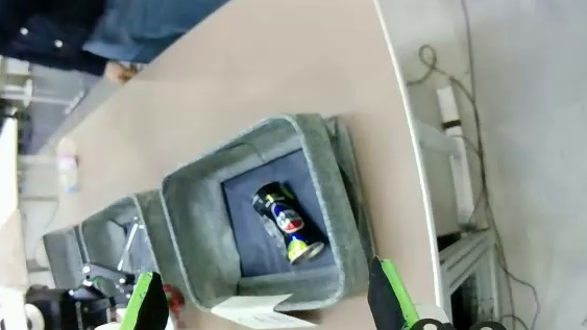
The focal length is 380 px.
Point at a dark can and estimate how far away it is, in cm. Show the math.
Pixel: (275, 201)
Edges: (265, 186), (312, 257)
Span in pixels = √((312 − 265)² + (257 − 186)²) = 85 px
Physical span ≈ 11.6 cm
Distance from the camera = focal length × physical span / span in pixels = 380 × 11.6 / 85 = 51.9 cm
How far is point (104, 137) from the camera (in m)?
0.976
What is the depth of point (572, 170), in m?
0.803
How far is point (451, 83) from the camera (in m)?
1.060
